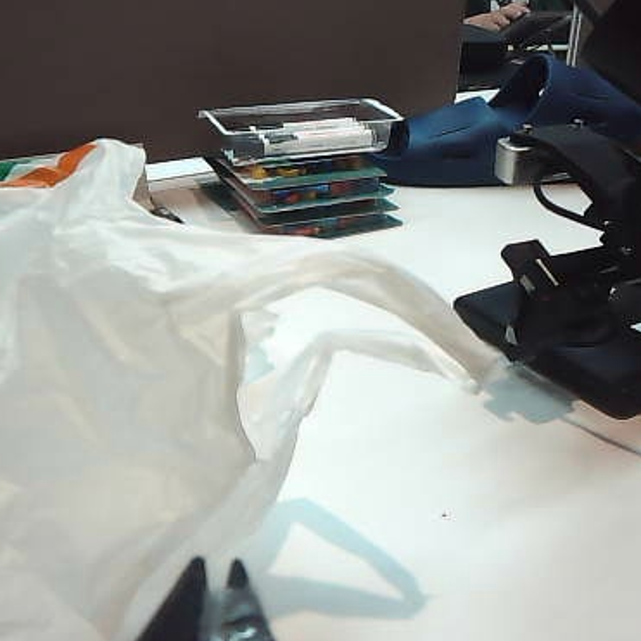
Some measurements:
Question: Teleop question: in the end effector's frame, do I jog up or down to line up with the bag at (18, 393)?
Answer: It's down.

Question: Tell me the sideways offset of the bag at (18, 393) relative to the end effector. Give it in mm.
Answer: Maybe 81 mm left.

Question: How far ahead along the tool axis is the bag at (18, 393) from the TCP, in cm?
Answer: Close to 14.0 cm.

